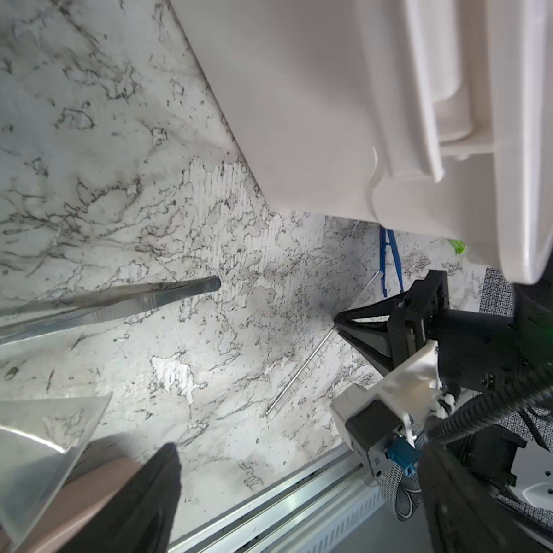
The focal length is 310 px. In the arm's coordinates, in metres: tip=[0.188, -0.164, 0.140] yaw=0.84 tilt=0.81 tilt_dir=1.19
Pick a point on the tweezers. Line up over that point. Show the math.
Tweezers: at (102, 309)
Going straight down, the gripper lands at: (137, 338)
Error right in the image ≈ -0.017 m
Error up in the image ≈ 0.021 m
Image right, in the arm's axes = (cos(yaw), sin(yaw)) = (cos(0.84), sin(0.84)) = (0.667, 0.745)
Image up, in the arm's axes = (-sin(yaw), cos(yaw)) = (-0.745, 0.667)
Move = error right · image right + error up · image up = -0.017 · (0.667, 0.745) + 0.021 · (-0.745, 0.667) = (-0.027, 0.001) m
Target = tip + move = (0.188, -0.164) + (-0.027, 0.001) = (0.161, -0.163) m
Length of the move = √((-0.027)² + 0.001²) = 0.027 m
Lined up before moving (within 0.02 m)? 0.027 ≥ 0.02, so no
